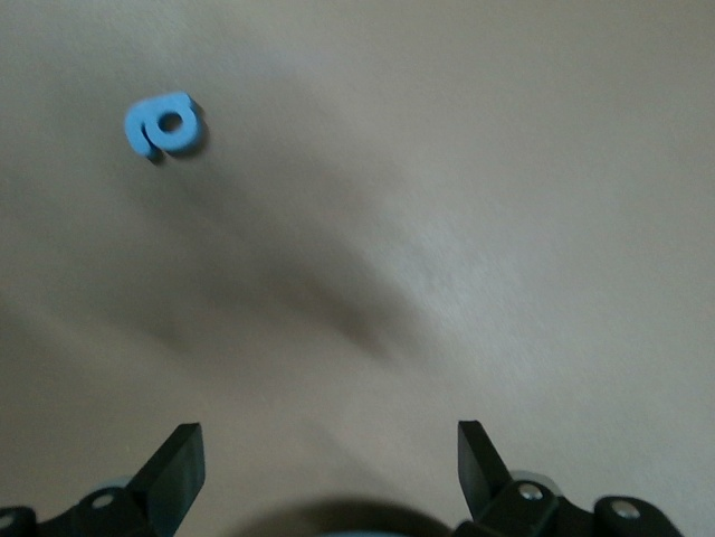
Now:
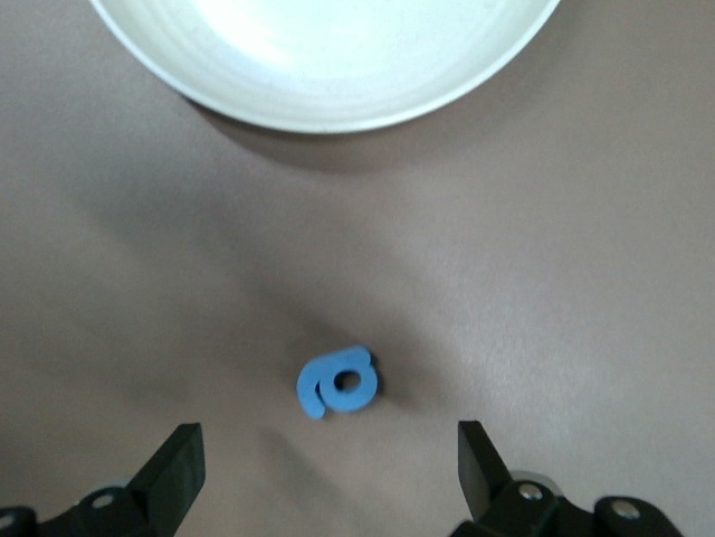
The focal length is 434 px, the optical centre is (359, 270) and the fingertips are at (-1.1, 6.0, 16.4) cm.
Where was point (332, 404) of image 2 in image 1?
[156, 142]
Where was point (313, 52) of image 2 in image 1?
out of view
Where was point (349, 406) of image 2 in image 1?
[172, 145]
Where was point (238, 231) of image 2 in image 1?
out of view
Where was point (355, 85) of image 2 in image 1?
out of view
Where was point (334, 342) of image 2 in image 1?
[157, 86]
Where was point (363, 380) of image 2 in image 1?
[185, 122]
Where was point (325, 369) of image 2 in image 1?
[150, 111]
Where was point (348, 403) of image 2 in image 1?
[171, 142]
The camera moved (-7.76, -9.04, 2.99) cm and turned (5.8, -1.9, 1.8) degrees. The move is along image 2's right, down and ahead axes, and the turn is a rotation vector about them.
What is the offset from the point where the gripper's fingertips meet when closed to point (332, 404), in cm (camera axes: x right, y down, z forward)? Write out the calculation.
Match in image 1: (156, 142)
Lens distortion: small
Without the rotation = (156, 142) rotated by (-5.8, 1.9, -1.8) degrees = (175, 196)
Parallax in y = 196 - 404 = -208 px
Pixels from centre = 196 - 270 = -74 px
Depth = (focal length · move down - pixels from centre · move ahead) / parallax = (434 · (-9.04) - (-74) · 2.99) / (-208) = (-3923.36 - (-221.26)) / (-208) = -3702.1 / (-208) = 17.8 cm
Right of the camera = (x - centre x) · depth / focal length = (332 - 359) · 17.8 / 434 = -1.1 cm
Down from the camera = (y - centre y) · depth / focal length = (404 - 270) · 17.8 / 434 = 5.5 cm
Offset = (right, down, depth) - fingertips = (-1.1, 5.5, 17.8) - (-1.1, 6.0, 16.4) = (0.0, -0.5, 1.4) cm
Between the fingers? maybe
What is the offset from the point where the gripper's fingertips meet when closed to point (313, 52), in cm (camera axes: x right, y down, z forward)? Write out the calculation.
Match in image 1: out of view, so can't triangulate
Estimated depth ≈ 17.3 cm
Right of the camera = (x - centre x) · depth / focal length = (313 - 359) · 17.3 / 434 = -1.8 cm
Down from the camera = (y - centre y) · depth / focal length = (52 - 270) · 17.3 / 434 = -8.7 cm
Offset = (right, down, depth) - fingertips = (-1.8, -8.7, 17.3) - (-1.1, 6.0, 16.4) = (-0.7, -14.7, 0.9) cm
Between the fingers? no
